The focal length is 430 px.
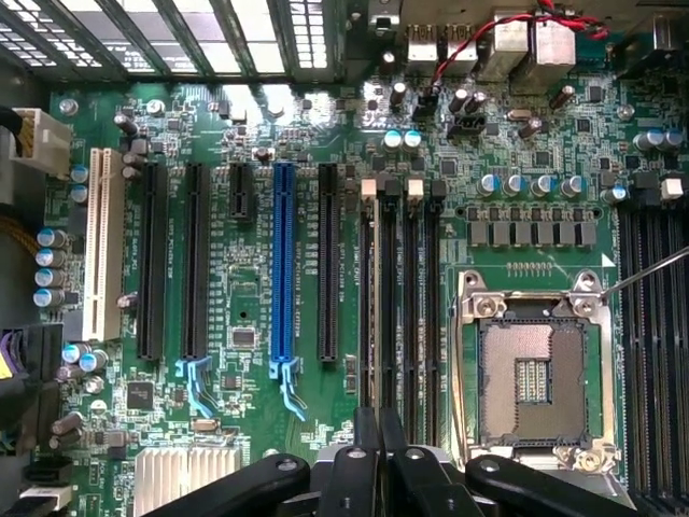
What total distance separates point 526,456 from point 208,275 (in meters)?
0.170

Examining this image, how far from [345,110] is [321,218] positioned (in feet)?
0.184

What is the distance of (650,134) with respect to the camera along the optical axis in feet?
0.648

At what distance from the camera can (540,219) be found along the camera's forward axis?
202 mm

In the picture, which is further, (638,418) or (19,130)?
(638,418)

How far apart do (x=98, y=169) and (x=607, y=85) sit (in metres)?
0.246

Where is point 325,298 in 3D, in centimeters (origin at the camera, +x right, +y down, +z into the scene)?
(-0.8, 1.6, 19.6)

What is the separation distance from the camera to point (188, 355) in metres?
0.188

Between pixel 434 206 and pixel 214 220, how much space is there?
0.338 ft

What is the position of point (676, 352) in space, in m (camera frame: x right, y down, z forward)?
(0.154, 0.041, 0.194)

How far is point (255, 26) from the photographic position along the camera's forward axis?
166 mm

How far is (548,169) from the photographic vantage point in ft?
0.672

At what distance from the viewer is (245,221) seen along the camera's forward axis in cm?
20.2

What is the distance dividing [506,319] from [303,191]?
4.46 inches

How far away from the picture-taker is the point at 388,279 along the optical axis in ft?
0.653

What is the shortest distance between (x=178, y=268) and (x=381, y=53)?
0.142m

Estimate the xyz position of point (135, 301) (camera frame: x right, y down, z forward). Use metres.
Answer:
(-0.095, 0.017, 0.192)

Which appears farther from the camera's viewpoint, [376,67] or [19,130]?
[376,67]

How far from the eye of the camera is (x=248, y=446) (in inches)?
7.69

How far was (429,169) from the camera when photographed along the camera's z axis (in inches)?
8.04
